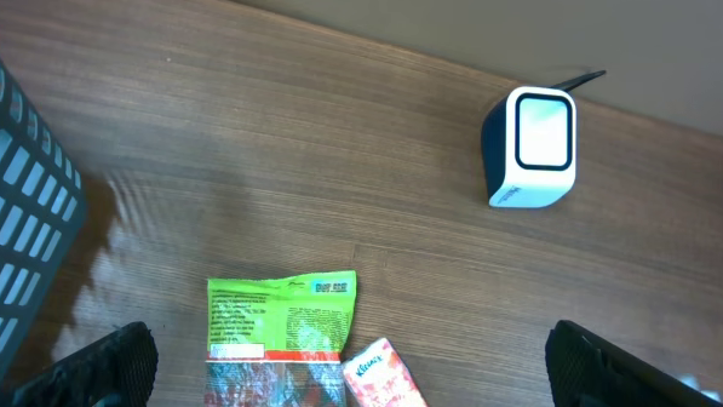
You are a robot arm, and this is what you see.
foreground pick, the point at (552, 207) vs the point at (265, 326) - the point at (265, 326)
foreground pick, the point at (600, 4) vs the point at (207, 353) - the point at (207, 353)
foreground pick, the point at (149, 304) vs the point at (63, 371) - the point at (63, 371)
viewer distance to the point at (487, 304) - 43.6 cm
